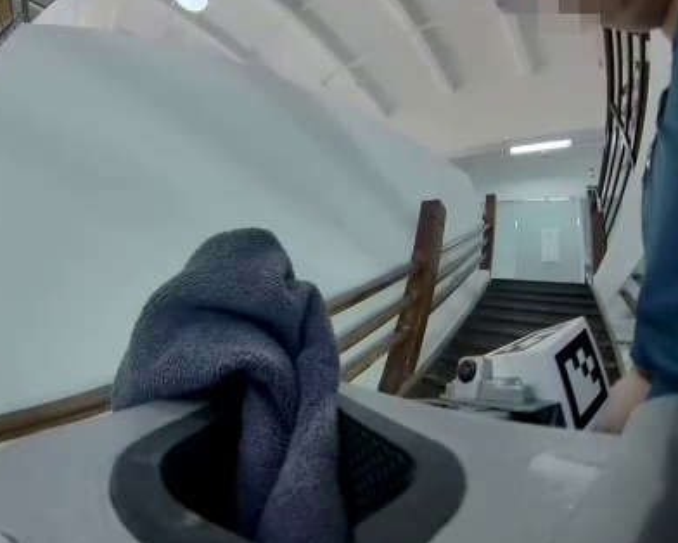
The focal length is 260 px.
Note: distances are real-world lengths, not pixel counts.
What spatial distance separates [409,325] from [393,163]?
0.967 metres

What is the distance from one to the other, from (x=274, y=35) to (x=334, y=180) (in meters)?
4.302

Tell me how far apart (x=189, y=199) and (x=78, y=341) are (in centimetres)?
49.3

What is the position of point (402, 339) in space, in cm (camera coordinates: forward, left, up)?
(147.0, -36.1, -38.6)

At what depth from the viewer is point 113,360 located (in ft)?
1.692

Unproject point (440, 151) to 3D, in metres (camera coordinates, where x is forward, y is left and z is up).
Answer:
(4.610, -1.965, 2.229)

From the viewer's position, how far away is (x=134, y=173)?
1.726 ft

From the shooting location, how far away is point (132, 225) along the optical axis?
539 mm

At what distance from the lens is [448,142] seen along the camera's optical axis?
452.6cm

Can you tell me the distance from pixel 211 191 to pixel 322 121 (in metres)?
0.625

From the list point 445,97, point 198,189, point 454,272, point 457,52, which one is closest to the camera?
point 198,189

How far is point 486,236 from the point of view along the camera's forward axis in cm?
332.8

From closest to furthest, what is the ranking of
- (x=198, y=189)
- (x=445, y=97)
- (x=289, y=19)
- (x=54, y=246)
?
(x=54, y=246)
(x=198, y=189)
(x=289, y=19)
(x=445, y=97)

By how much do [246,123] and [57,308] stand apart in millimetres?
796

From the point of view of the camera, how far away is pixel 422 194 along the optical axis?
1845 millimetres

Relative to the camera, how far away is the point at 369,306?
1.342m

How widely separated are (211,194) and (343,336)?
77.2cm

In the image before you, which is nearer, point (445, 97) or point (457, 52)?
point (457, 52)

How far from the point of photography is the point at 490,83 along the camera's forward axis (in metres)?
4.016

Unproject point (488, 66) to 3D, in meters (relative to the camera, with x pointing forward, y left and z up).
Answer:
(3.737, -2.853, 3.595)

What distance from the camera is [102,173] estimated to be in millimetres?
464

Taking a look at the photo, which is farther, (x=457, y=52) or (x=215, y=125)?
(x=457, y=52)
